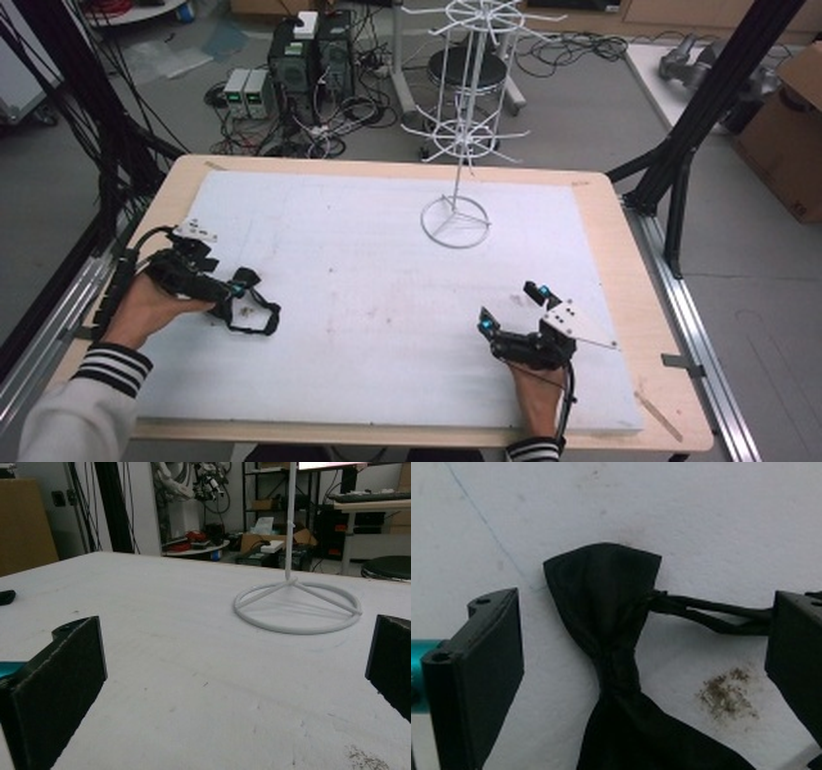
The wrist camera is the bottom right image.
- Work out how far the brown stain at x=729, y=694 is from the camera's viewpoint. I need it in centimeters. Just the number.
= 15.1
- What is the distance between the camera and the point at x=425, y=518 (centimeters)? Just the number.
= 16.7
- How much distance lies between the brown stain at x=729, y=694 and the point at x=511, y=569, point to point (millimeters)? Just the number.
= 104
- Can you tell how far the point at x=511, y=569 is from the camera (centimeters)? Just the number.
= 16.2
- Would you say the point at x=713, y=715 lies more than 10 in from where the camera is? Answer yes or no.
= no
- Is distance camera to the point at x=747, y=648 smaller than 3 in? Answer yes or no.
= no
